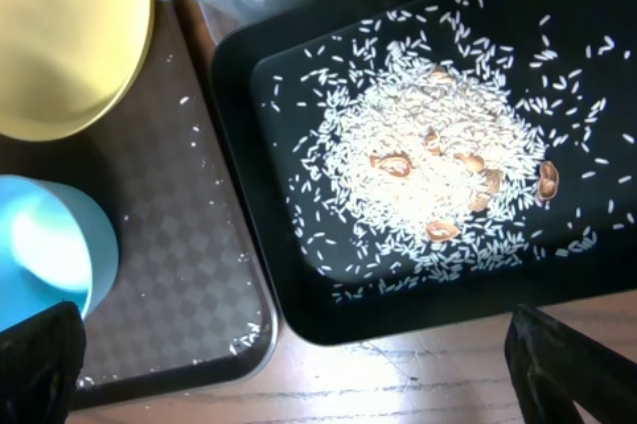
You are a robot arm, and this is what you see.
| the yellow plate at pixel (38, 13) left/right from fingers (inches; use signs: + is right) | -7.2 |
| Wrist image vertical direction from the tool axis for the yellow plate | up |
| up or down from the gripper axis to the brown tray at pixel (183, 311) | down |
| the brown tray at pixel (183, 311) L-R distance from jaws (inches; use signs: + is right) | -3.1 |
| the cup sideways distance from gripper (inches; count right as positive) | -8.0 |
